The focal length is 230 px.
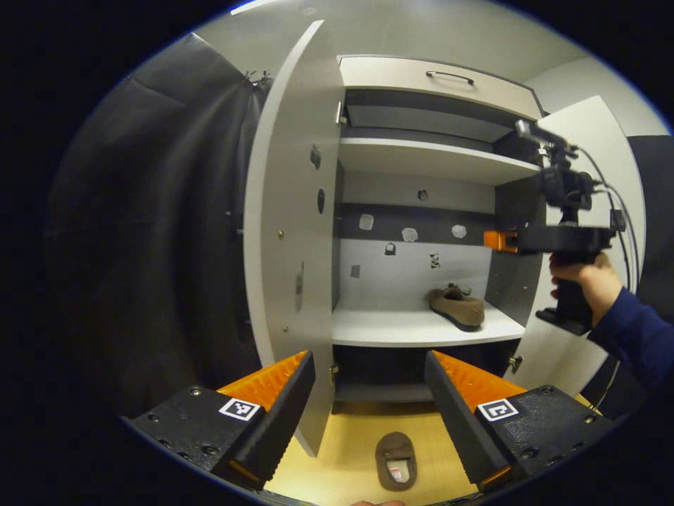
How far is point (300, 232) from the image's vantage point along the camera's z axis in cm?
23.6

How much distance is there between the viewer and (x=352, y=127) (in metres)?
0.585

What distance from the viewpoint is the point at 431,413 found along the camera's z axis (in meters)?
0.449

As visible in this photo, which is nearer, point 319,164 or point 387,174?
point 319,164

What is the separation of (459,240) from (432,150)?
0.365 meters

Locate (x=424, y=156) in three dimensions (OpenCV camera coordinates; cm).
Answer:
(17.3, -23.0, 39.9)

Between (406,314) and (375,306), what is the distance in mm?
93

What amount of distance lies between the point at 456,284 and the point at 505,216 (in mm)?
290

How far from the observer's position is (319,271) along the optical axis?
328 millimetres

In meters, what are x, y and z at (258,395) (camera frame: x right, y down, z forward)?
(-0.044, 0.081, 0.089)

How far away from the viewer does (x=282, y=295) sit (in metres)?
0.196

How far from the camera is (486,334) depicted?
1.333ft

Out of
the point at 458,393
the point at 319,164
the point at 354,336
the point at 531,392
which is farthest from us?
the point at 354,336

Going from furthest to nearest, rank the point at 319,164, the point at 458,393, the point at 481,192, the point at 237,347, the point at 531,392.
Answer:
the point at 237,347 → the point at 481,192 → the point at 319,164 → the point at 458,393 → the point at 531,392

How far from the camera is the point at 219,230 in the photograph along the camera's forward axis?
63.6 cm

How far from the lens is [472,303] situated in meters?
0.425

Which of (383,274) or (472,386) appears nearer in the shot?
(472,386)

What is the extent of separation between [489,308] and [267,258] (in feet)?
2.175

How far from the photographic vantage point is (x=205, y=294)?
574mm

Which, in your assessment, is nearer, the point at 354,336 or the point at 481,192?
the point at 354,336

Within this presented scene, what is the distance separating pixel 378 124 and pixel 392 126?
0.146 feet

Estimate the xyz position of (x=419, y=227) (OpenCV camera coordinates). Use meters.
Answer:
(0.239, -0.087, 0.618)

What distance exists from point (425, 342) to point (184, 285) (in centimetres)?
62.0
